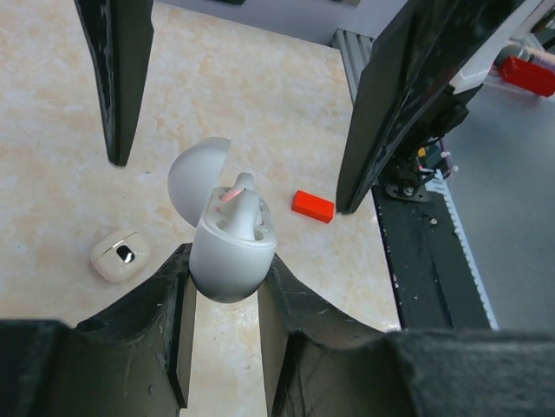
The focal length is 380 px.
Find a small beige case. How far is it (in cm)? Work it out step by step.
Pixel: (120, 252)
Opposite edges: (98, 271), (144, 239)
Apparent size = √((144 − 98)² + (271 − 239)²) = 56 px
Real size ≈ 5.3 cm
Depth = focal length × real size ÷ apparent size = 380 × 5.3 ÷ 56 = 36.0 cm
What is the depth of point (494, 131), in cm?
67.6
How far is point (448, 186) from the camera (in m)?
0.56
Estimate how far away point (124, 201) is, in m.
0.42
